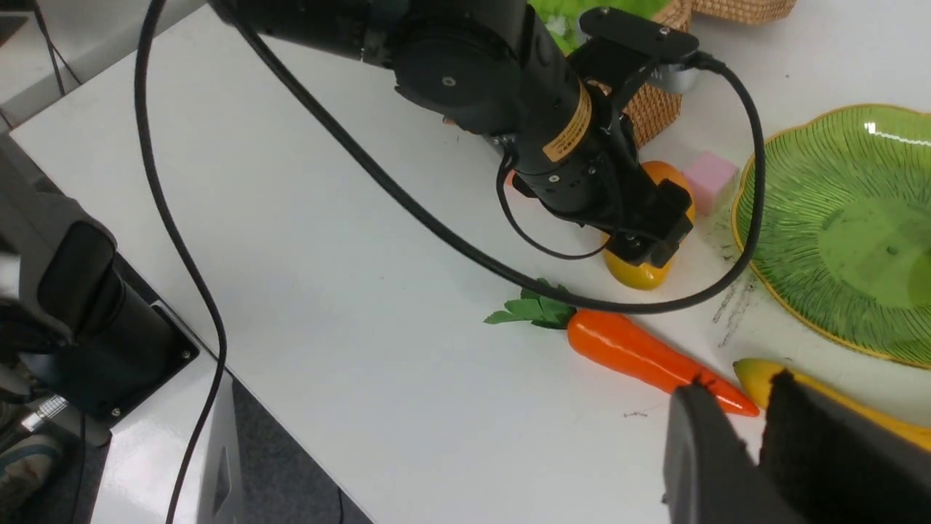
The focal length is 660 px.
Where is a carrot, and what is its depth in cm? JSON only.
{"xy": [609, 339], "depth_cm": 48.6}
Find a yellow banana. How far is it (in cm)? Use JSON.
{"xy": [754, 370], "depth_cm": 46.4}
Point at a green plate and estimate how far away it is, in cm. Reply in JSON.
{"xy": [841, 260], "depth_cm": 52.9}
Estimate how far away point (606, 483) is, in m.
0.463
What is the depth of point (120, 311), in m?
0.526
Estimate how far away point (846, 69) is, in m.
0.652
